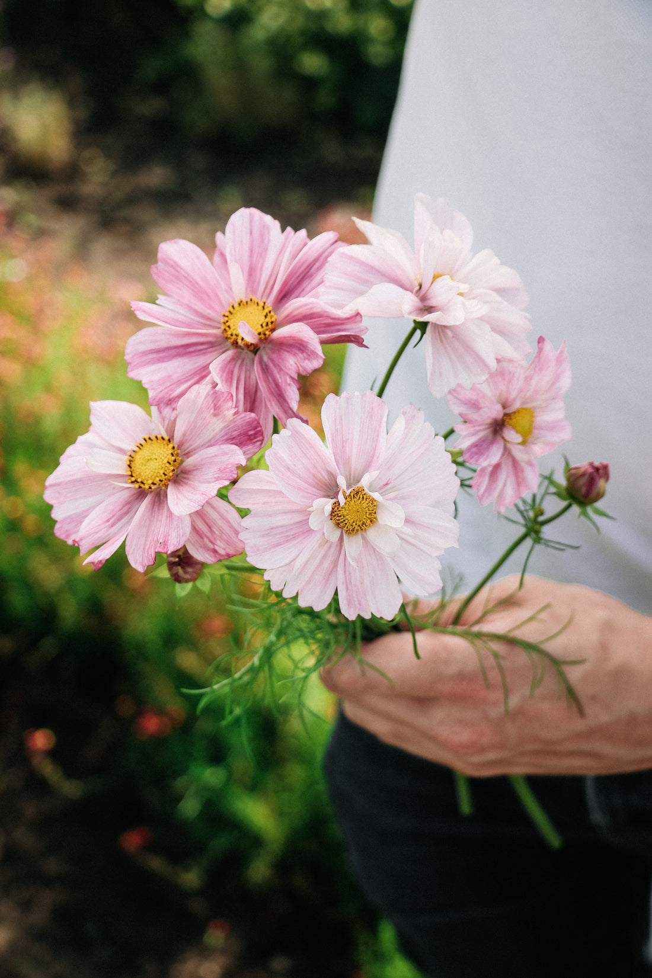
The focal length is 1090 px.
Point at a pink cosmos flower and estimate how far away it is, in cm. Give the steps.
Position in the image: (240, 317)
Edge pixels: (129, 374), (340, 246)
Apparent span = sqrt((340 - 129)**2 + (374 - 246)**2) = 247 px
Physical span ~ 7.9 cm
Depth = focal length * physical span / apparent span = 1090 * 7.9 / 247 = 34.9 cm
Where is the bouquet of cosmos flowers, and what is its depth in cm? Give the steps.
Position in the image: (314, 483)
Edge pixels: (55, 513), (568, 366)
Apparent span = sqrt((568 - 55)**2 + (513 - 366)**2) = 534 px
Physical span ~ 16.8 cm
Depth = focal length * physical span / apparent span = 1090 * 16.8 / 534 = 34.3 cm
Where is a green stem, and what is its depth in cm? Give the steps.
Position in the image: (504, 559)
Edge pixels: (453, 623), (567, 502)
Apparent span = sqrt((567 - 453)**2 + (623 - 502)**2) = 166 px
Physical span ~ 6.4 cm
Depth = focal length * physical span / apparent span = 1090 * 6.4 / 166 = 42.0 cm
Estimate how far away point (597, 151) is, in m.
0.477
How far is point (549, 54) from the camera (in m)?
0.482
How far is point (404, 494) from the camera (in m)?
0.333
